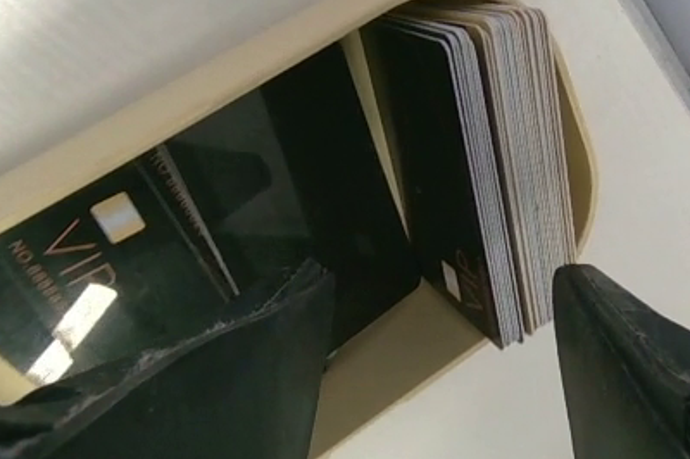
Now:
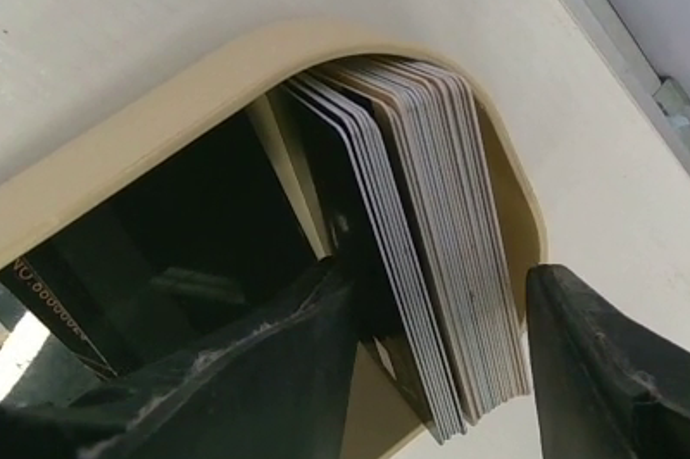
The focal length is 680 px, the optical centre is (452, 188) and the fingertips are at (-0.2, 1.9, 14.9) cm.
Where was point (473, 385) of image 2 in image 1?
[533, 294]
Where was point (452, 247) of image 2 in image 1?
[525, 160]
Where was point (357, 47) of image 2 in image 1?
out of view
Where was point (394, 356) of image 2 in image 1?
[461, 269]
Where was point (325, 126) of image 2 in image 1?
[424, 44]
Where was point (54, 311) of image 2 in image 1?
[182, 206]
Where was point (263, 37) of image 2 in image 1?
out of view
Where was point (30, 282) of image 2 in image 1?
[165, 176]
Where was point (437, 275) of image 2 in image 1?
[511, 185]
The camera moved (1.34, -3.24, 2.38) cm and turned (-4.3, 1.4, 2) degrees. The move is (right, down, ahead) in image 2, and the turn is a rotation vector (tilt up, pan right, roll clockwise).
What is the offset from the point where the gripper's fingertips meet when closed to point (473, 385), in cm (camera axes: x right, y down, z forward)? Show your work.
Match in image 1: (533, 294)
Lens distortion: small
Corrected for the turn = (533, 294) rotated by (4.3, -1.4, -2) degrees = (518, 239)
Disparity in y = 239 - 385 = -146 px
Pixels from centre = 239 - 188 = 51 px
Depth = (focal length · move down - pixels from centre · move ahead) / disparity = (680 · (-3.24) - 51 · 2.38) / (-146) = (-2203.2 - 121.38) / (-146) = -2324.58 / (-146) = 15.9 cm
Right of the camera = (x - centre x) · depth / focal length = (473 - 452) · 15.9 / 680 = 0.5 cm
Down from the camera = (y - centre y) · depth / focal length = (385 - 188) · 15.9 / 680 = 4.6 cm
Offset = (right, down, depth) - fingertips = (0.5, 4.6, 15.9) - (-0.2, 1.9, 14.9) = (0.7, 2.7, 1.0) cm
Between the fingers? no
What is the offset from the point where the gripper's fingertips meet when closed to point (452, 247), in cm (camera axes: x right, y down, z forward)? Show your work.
Match in image 1: (525, 160)
Lens distortion: small
Corrected for the turn = (525, 160) rotated by (4.3, -1.4, -2) degrees = (507, 106)
Disparity in y = 106 - 247 = -141 px
Pixels from centre = 106 - 188 = -82 px
Depth = (focal length · move down - pixels from centre · move ahead) / disparity = (680 · (-3.24) - (-82) · 2.38) / (-141) = (-2203.2 - (-195.16)) / (-141) = -2008.04 / (-141) = 14.2 cm
Right of the camera = (x - centre x) · depth / focal length = (452 - 452) · 14.2 / 680 = 0.0 cm
Down from the camera = (y - centre y) · depth / focal length = (247 - 188) · 14.2 / 680 = 1.2 cm
Offset = (right, down, depth) - fingertips = (0.0, 1.2, 14.2) - (-0.2, 1.9, 14.9) = (0.2, -0.7, -0.7) cm
Between the fingers? yes
